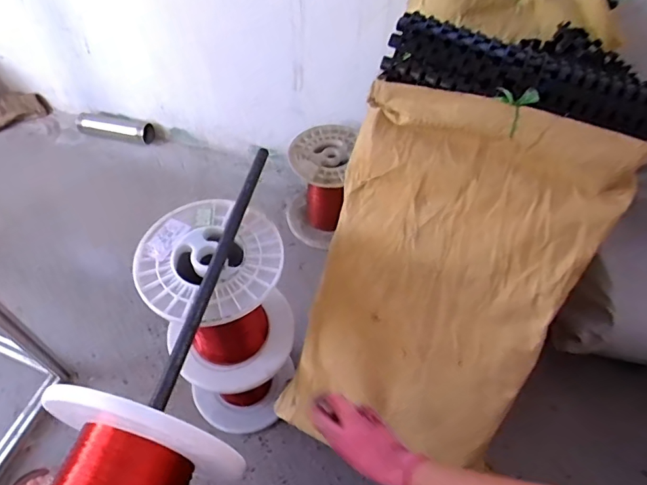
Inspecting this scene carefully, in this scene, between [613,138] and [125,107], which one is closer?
[613,138]

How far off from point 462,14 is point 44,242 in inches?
42.12

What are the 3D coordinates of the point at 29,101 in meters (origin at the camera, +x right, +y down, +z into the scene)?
(-0.960, -0.460, 1.421)

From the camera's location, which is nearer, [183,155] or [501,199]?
[501,199]

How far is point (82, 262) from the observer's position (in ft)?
3.592

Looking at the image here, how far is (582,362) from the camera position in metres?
0.929

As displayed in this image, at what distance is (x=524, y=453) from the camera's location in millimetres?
894

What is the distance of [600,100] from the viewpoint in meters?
0.535

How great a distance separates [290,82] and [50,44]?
0.739m

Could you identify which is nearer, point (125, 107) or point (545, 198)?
point (545, 198)

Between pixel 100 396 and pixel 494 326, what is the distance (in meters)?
0.493

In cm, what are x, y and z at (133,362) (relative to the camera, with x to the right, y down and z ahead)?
(-41.4, 26.1, 96.3)

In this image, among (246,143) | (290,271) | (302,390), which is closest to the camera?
(302,390)

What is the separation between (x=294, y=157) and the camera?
3.423 ft

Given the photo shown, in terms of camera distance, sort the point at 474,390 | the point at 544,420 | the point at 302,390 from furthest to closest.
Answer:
1. the point at 544,420
2. the point at 302,390
3. the point at 474,390

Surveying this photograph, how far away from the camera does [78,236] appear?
1.145 m

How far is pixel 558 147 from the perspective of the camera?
21.90 inches

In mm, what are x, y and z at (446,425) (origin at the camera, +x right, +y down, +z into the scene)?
(176, 267, 696)

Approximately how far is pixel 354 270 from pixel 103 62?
1.035 metres

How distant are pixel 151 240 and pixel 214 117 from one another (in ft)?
2.422

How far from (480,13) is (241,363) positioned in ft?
2.083

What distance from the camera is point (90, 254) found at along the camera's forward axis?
3.645 ft

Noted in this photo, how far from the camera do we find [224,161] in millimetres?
1315
